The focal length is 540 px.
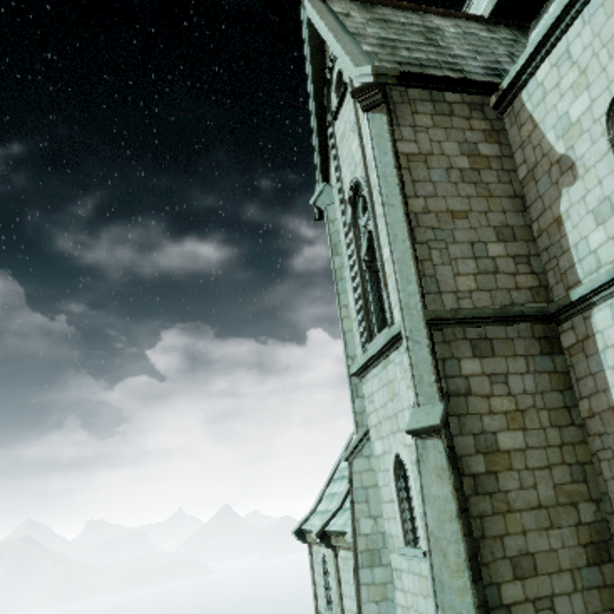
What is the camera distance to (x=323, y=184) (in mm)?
15285

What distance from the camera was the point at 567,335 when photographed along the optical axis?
1017 cm

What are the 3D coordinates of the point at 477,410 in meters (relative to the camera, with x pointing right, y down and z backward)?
(3.18, 1.91, -9.44)

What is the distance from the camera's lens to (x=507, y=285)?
10562 millimetres

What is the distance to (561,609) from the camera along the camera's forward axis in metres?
8.33

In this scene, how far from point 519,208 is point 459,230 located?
1710 millimetres

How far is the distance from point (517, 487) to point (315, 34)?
42.0 feet

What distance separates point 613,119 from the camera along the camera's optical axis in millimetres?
9174

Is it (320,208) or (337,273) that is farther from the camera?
(320,208)

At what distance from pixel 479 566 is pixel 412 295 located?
4.88 meters

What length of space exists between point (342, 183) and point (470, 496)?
8682mm

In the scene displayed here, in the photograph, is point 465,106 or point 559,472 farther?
point 465,106

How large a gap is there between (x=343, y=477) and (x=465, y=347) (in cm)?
1101

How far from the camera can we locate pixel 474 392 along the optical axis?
9.56 meters

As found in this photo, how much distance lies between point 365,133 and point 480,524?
862cm

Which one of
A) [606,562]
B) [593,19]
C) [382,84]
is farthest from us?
[382,84]

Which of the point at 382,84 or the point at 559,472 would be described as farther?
the point at 382,84

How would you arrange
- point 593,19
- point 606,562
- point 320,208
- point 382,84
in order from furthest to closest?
point 320,208, point 382,84, point 593,19, point 606,562

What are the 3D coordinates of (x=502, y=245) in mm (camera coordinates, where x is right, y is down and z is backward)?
(4152, -1280, -10913)

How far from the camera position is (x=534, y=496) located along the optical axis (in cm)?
903

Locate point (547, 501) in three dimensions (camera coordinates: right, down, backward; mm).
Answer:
(4379, 3504, -9043)

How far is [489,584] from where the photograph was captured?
8.32m

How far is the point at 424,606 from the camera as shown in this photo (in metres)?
9.89
